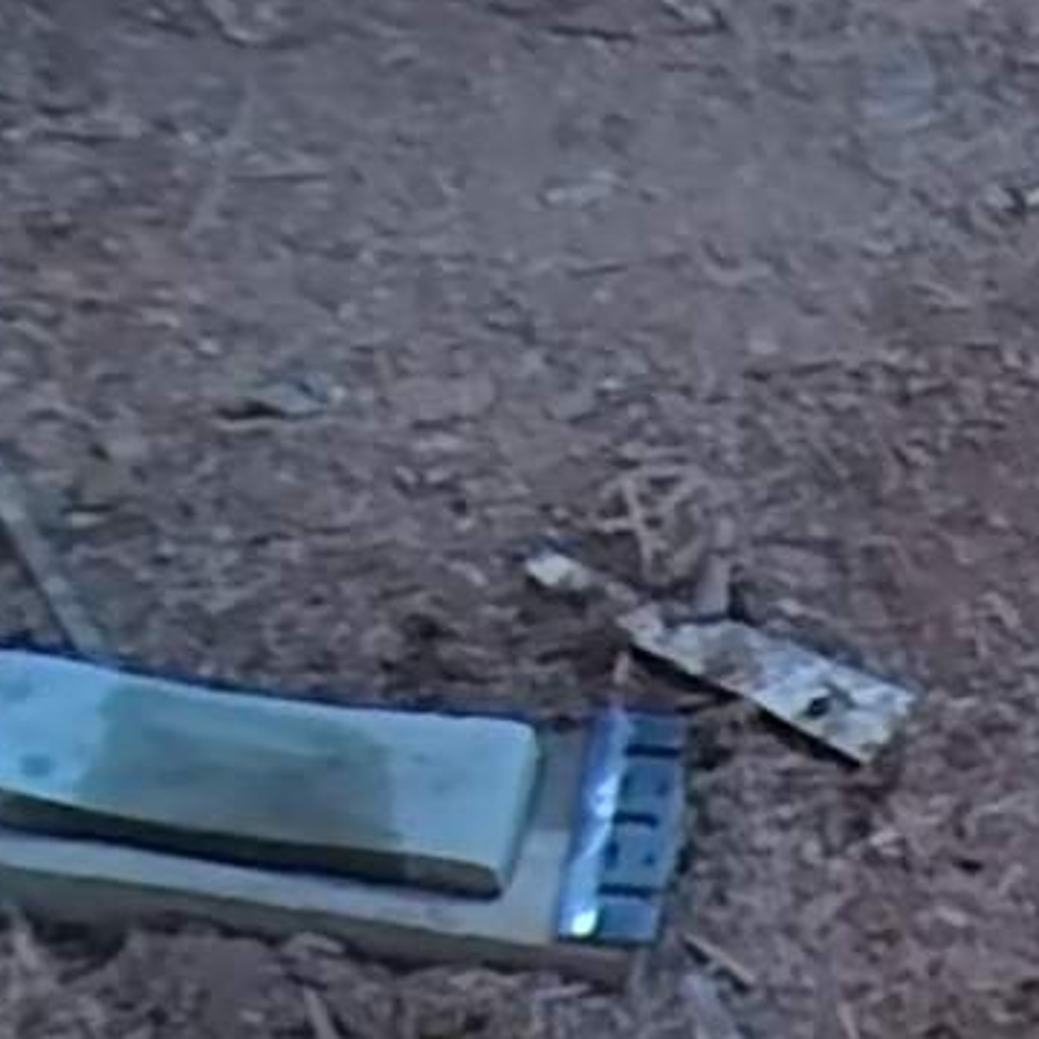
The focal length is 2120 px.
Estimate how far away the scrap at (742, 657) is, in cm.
69.5
